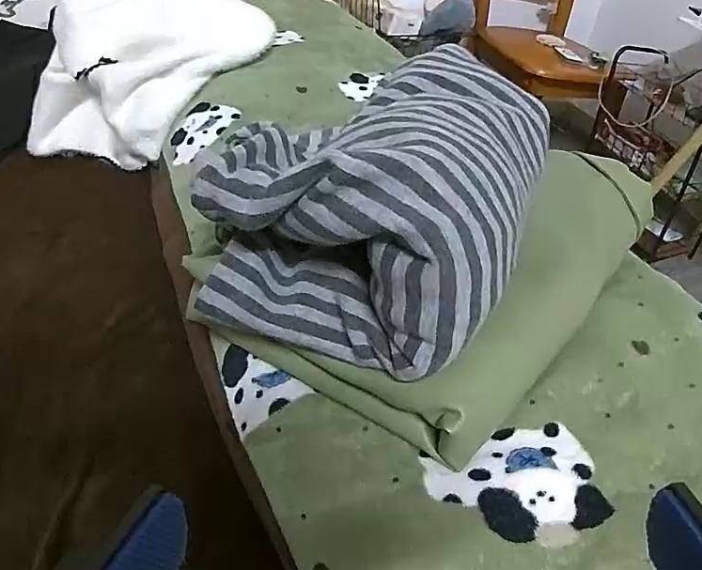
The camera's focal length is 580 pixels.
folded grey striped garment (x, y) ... (387, 236)
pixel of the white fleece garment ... (133, 67)
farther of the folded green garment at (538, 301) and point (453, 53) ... point (453, 53)
